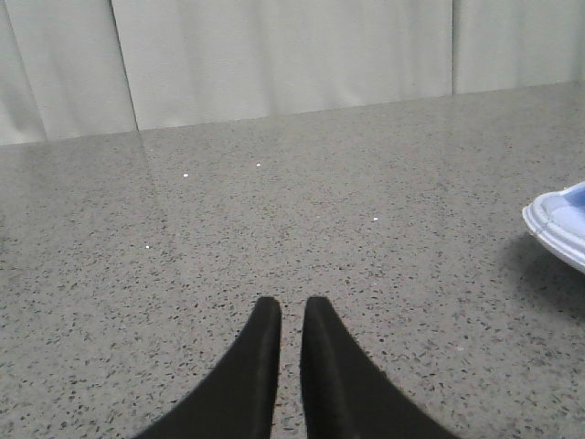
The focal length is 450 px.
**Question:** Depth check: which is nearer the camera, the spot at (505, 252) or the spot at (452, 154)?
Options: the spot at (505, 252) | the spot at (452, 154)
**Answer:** the spot at (505, 252)

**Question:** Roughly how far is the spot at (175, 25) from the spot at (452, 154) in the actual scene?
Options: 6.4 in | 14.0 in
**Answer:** 14.0 in

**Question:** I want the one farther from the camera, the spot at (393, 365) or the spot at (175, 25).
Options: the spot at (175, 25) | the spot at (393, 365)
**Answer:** the spot at (175, 25)

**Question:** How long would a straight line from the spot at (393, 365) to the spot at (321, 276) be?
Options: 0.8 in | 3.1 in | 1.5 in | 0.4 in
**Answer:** 3.1 in

